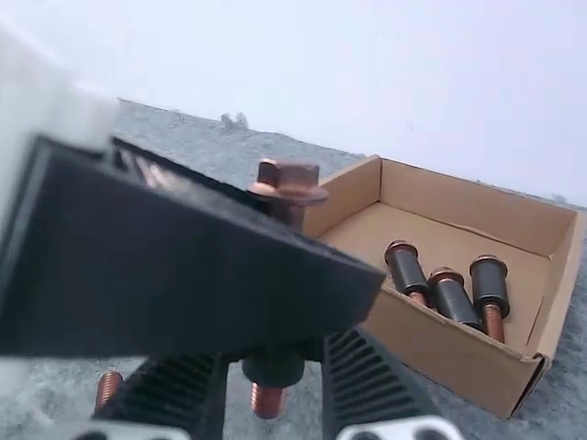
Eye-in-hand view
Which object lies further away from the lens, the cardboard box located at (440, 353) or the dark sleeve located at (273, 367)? The cardboard box
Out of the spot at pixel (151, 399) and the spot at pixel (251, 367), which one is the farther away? The spot at pixel (251, 367)
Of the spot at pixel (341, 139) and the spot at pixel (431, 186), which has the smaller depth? The spot at pixel (431, 186)
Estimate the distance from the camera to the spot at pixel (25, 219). 5 centimeters
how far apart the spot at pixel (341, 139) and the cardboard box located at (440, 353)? 32 centimeters
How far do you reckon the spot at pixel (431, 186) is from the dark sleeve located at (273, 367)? 24 centimeters
